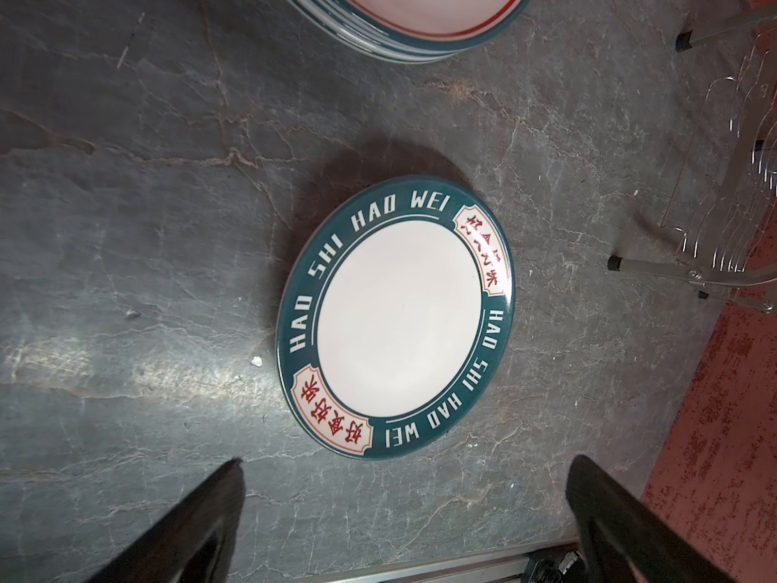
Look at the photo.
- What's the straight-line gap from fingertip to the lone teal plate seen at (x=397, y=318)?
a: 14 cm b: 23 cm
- a
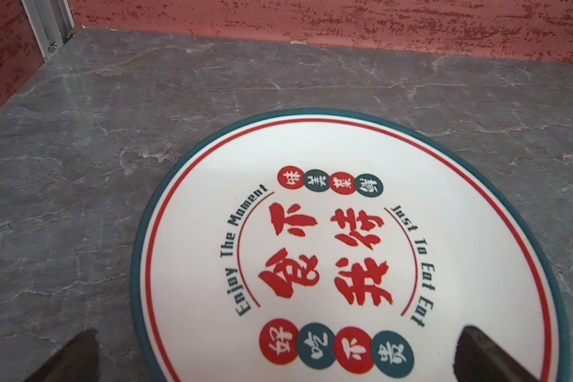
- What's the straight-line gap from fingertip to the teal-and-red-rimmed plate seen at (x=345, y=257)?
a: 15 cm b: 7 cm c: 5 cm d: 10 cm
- d
